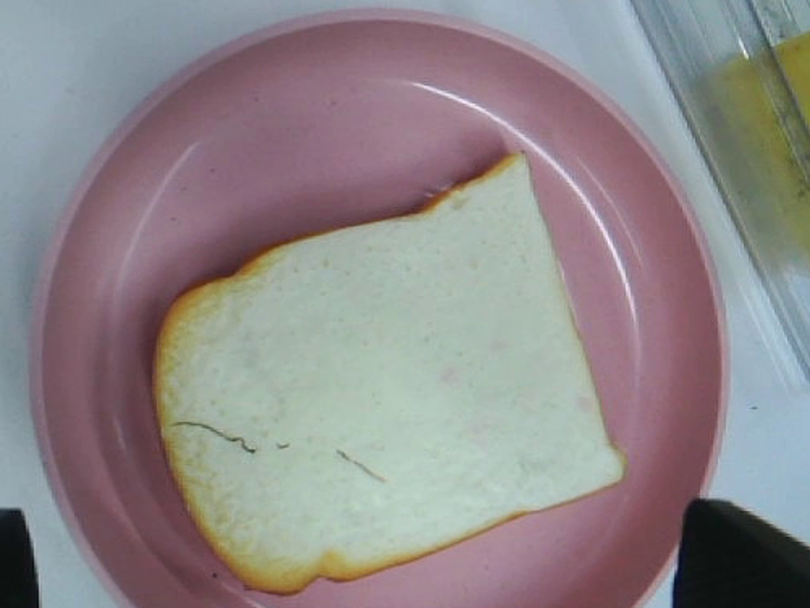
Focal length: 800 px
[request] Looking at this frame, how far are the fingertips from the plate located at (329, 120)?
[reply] 16.3 centimeters
